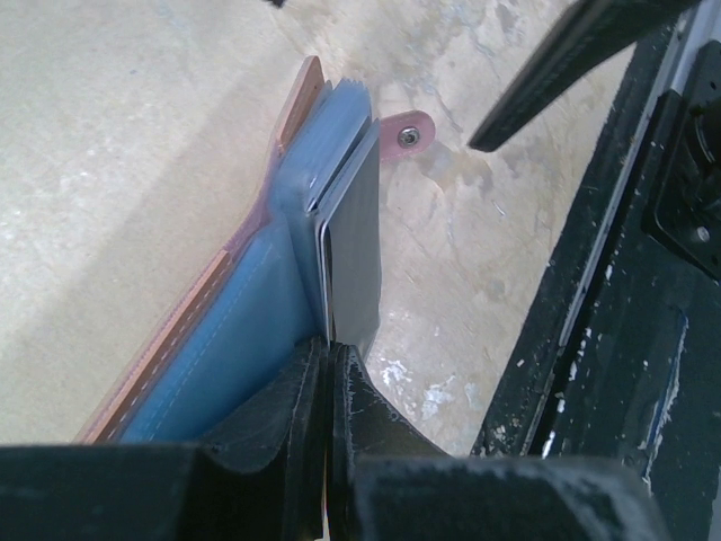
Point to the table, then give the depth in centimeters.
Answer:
[41, 169], 18.7 centimeters

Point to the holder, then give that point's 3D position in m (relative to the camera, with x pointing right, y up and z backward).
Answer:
(243, 304), at (-0.029, -0.009, -0.120)

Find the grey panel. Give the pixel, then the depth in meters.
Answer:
(357, 248), 0.153 meters

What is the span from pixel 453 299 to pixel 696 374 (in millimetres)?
166

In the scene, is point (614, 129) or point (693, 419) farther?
point (614, 129)

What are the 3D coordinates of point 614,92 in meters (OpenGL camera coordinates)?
(0.178, 0.124, -0.339)

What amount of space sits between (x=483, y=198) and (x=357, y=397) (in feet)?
0.643

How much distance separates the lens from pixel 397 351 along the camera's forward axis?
0.226m

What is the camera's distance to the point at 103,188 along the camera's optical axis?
0.638 ft

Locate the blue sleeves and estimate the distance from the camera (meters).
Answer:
[340, 113], 0.149 meters

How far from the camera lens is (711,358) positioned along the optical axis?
0.967 feet

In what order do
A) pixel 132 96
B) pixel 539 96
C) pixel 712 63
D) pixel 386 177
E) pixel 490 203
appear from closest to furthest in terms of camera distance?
pixel 539 96 < pixel 132 96 < pixel 386 177 < pixel 490 203 < pixel 712 63

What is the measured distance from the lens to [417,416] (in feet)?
0.729

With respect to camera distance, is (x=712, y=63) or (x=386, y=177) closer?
(x=386, y=177)

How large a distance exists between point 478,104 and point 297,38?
0.360ft

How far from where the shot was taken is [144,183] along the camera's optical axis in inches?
7.93

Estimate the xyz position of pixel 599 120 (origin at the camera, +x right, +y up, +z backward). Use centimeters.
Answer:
(16.1, 10.1, -32.5)

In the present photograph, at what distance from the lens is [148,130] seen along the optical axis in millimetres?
208

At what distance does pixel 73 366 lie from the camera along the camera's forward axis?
0.574ft

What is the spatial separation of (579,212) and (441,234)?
4.08 inches

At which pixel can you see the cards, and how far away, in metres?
[322, 231], 0.125 metres

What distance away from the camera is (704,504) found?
10.37 inches

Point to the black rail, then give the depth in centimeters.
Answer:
[593, 316], 27.5 centimeters
